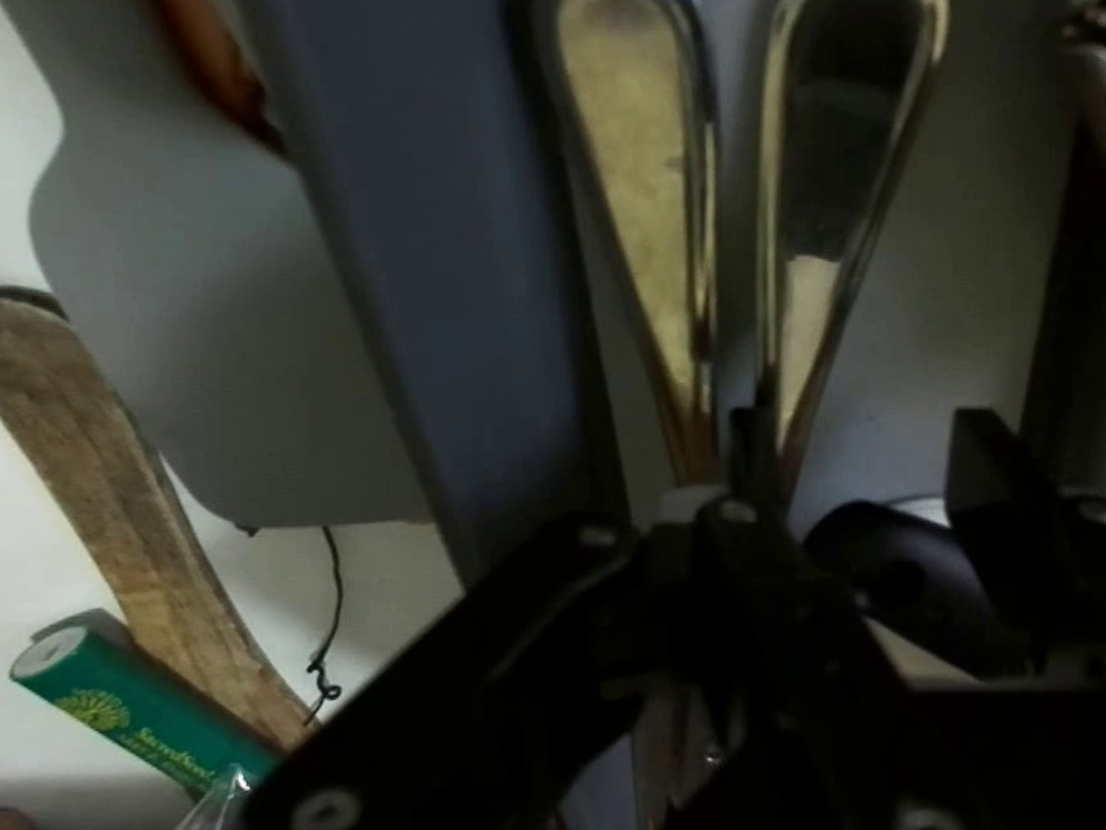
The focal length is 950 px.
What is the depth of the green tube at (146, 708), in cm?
23.5
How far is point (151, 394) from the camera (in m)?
0.171
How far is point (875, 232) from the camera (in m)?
0.150
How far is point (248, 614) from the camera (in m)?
0.235
